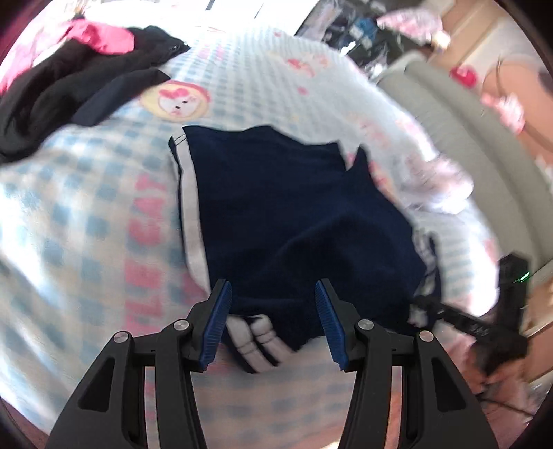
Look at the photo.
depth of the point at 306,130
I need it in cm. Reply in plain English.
The point at 306,130 lies at roughly 33.8 centimetres from the camera.
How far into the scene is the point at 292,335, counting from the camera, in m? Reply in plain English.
The point at 292,335 is at a depth of 0.128 metres.
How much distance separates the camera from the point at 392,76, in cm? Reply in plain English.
The point at 392,76 lies at roughly 100.9 centimetres from the camera.
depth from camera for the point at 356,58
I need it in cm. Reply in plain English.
From the lens, the point at 356,58 is about 148.8 centimetres away.
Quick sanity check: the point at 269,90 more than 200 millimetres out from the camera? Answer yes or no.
yes
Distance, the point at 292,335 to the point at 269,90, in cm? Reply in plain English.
The point at 269,90 lies at a distance from the point at 292,335 of about 42.6 centimetres.
